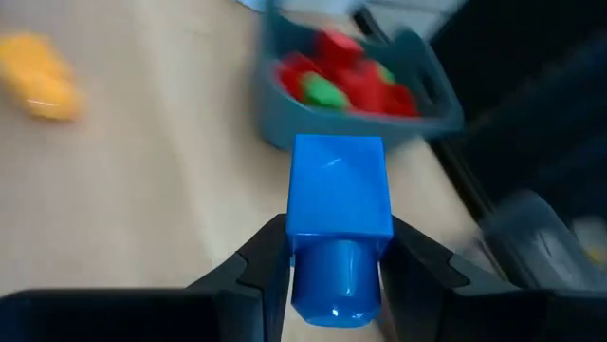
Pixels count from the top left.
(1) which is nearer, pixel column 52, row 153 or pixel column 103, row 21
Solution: pixel column 52, row 153
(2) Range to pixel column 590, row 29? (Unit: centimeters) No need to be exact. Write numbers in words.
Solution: ninety-five centimetres
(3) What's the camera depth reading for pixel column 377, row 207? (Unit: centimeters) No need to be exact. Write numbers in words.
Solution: nine centimetres
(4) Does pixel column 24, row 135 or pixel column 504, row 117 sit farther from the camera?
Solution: pixel column 504, row 117
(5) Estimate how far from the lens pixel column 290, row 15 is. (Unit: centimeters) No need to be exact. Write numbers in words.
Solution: forty-one centimetres
